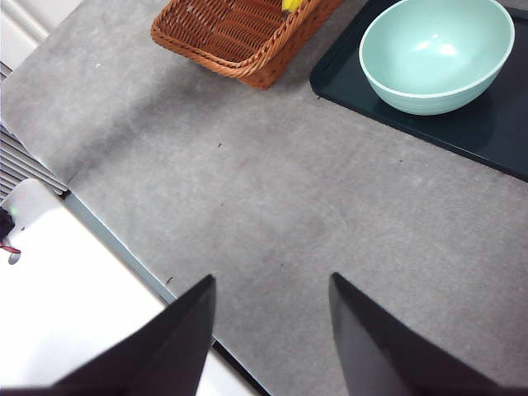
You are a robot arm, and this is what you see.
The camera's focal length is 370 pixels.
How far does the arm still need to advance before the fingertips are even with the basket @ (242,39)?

The basket @ (242,39) is 41.2 centimeters ahead.

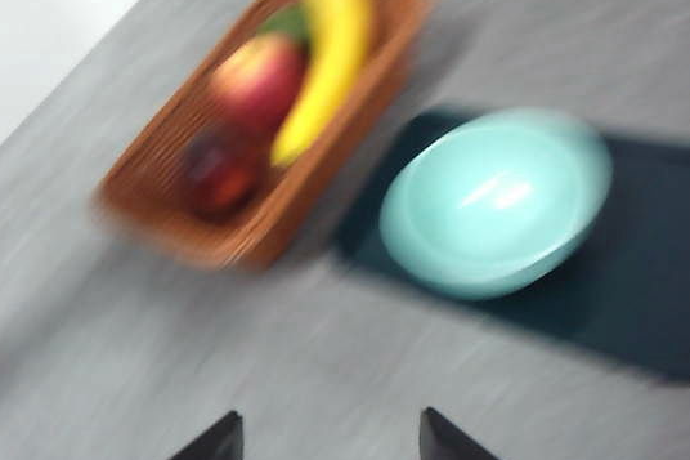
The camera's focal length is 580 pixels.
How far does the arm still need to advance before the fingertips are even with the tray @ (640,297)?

The tray @ (640,297) is 21.4 centimeters ahead.

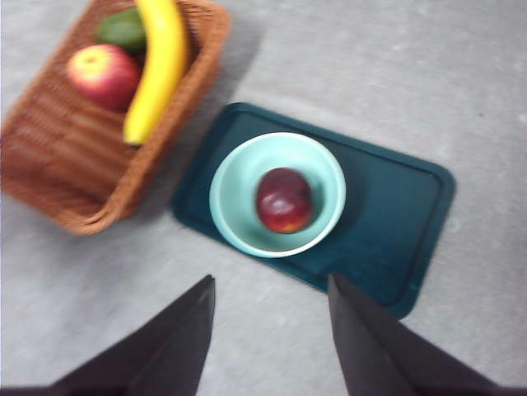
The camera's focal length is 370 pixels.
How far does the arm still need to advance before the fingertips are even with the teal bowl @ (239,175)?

The teal bowl @ (239,175) is 25.2 centimeters ahead.

